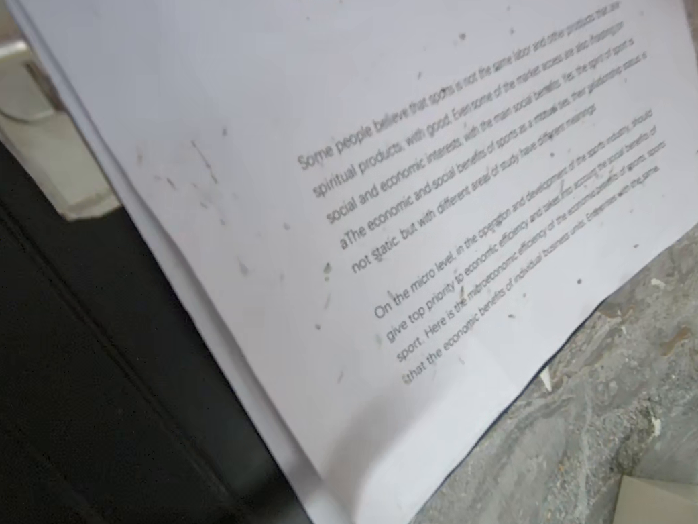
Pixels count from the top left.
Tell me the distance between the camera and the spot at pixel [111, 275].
About 9.7 centimeters from the camera.
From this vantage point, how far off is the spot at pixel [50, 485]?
Depth: 9.2 centimeters.
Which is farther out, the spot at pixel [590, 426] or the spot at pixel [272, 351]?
The spot at pixel [590, 426].
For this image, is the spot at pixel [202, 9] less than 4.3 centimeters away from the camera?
No
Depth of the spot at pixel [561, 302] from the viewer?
About 15.3 centimeters from the camera.
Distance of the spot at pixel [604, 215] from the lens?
16.3 centimeters.
